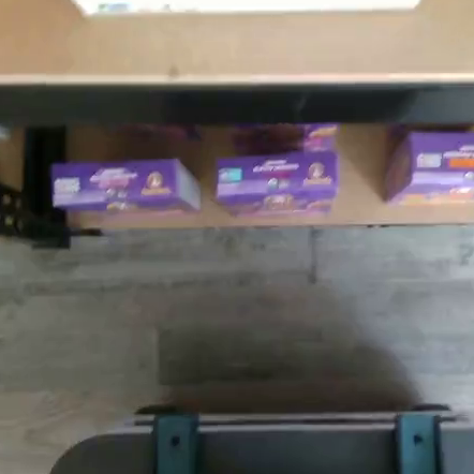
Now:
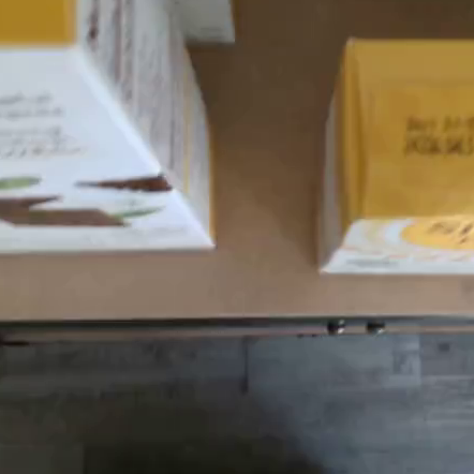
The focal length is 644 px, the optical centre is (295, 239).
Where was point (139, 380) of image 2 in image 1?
[210, 269]
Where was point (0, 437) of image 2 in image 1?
[77, 322]
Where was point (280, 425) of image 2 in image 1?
[347, 313]
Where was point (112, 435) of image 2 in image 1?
[184, 321]
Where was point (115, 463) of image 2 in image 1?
[188, 347]
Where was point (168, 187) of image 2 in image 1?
out of view
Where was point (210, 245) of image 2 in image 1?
[421, 1]
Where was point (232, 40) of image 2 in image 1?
out of view
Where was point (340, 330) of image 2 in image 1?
out of view
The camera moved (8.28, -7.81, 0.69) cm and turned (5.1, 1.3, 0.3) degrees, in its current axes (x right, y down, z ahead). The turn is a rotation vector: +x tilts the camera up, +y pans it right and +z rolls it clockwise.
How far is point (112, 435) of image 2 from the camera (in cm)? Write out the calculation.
In image 1: (184, 321)
Lens distortion: small
Without the rotation = (184, 321) rotated by (-5.1, -1.3, -0.3) degrees = (168, 381)
Disparity in x = 168 - 112 = 56 px
Pixels from centre = 168 - 295 = -127 px
Depth = (focal length * move right - pixels from centre * move ahead) / disparity = (644 * 8.28 - (-127) * 0.69) / 56 = (5332.32 - (-87.63)) / 56 = 5419.95 / 56 = 96.8 cm
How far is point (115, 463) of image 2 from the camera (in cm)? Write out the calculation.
In image 1: (188, 347)
Lens distortion: small
Without the rotation = (188, 347) rotated by (-5.1, -1.3, -0.3) degrees = (171, 408)
Disparity in x = 171 - 115 = 56 px
Pixels from centre = 171 - 295 = -124 px
Depth = (focal length * move right - pixels from centre * move ahead) / disparity = (644 * 8.28 - (-124) * 0.69) / 56 = (5332.32 - (-85.56)) / 56 = 5417.88 / 56 = 96.7 cm
